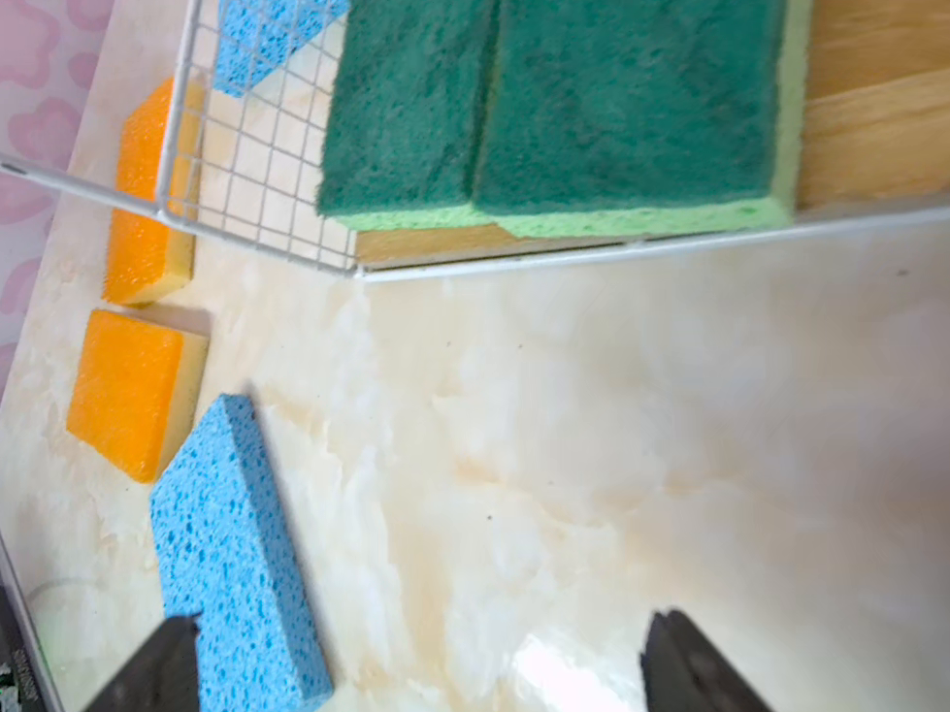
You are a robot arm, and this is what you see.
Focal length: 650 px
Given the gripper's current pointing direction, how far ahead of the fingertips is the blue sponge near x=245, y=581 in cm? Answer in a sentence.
The remaining forward travel before the fingers are even with the blue sponge near x=245, y=581 is 11.0 cm.
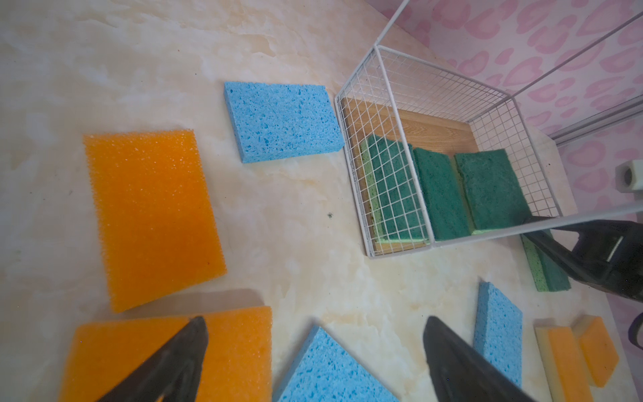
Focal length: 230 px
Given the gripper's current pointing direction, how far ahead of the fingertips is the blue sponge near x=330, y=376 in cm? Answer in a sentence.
The remaining forward travel before the fingers are even with the blue sponge near x=330, y=376 is 4.4 cm.
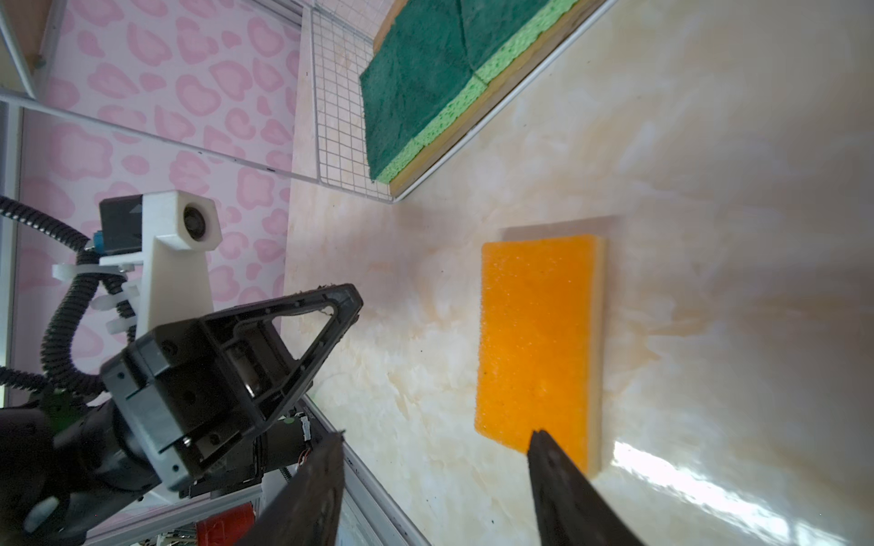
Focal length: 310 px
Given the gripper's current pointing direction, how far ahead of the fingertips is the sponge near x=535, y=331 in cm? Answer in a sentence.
The remaining forward travel before the fingers are even with the sponge near x=535, y=331 is 8.0 cm.
